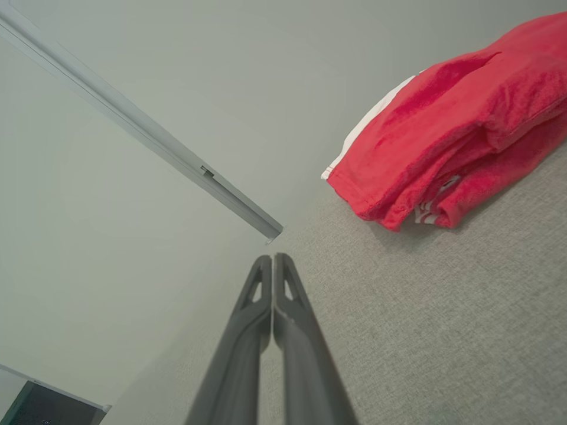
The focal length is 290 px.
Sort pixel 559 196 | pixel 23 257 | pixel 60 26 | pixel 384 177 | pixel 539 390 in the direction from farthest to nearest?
pixel 23 257 > pixel 60 26 > pixel 384 177 > pixel 559 196 > pixel 539 390

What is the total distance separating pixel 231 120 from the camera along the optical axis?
668 millimetres

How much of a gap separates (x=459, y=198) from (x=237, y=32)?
1.874 ft

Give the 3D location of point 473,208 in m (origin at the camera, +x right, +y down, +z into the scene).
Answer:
(0.130, -0.003, 0.207)

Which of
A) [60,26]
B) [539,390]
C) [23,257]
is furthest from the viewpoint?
[23,257]

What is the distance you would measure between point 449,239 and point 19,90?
83.4cm

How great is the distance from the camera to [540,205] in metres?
0.181

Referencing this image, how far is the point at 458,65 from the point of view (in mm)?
268

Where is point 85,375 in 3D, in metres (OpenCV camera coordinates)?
(-0.710, 0.581, 0.950)

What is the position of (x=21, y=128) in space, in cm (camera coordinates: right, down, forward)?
(-59.1, -19.2, 62.8)

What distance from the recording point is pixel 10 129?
62.6 cm

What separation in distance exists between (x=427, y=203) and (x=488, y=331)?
4.06 inches

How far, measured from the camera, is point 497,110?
0.659 ft

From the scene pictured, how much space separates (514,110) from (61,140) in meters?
0.807

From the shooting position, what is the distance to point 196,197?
29.10 inches

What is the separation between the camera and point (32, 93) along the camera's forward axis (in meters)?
0.604

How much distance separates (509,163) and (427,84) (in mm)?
105

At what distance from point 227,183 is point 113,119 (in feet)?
0.945

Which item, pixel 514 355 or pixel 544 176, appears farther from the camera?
pixel 544 176

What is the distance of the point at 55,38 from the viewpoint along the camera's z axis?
56.9 cm

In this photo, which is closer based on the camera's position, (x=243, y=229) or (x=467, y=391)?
(x=467, y=391)

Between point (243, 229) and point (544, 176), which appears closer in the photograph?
point (544, 176)

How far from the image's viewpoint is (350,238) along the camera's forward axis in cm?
29.7
